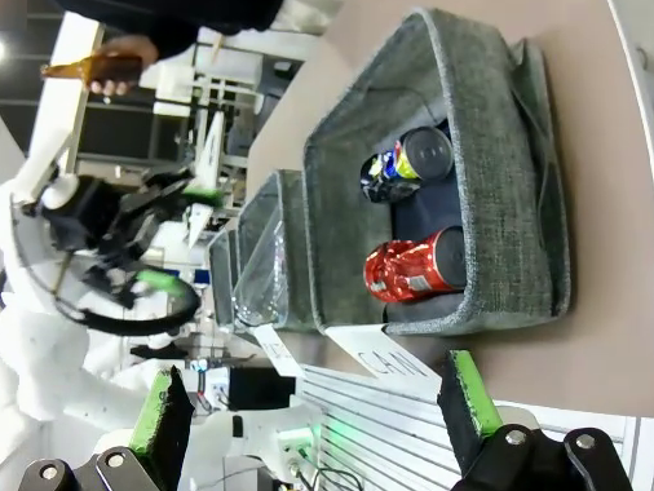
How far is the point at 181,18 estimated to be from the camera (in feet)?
2.52

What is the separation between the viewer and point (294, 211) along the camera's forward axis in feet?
1.85

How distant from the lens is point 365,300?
1.727 feet

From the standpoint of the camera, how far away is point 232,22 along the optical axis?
0.80 meters

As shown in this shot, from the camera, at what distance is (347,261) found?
0.52m

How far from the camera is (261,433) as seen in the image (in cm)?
98.3

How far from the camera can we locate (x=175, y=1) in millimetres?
725

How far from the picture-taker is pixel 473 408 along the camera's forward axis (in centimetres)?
11.2

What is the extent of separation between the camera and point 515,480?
0.08 metres
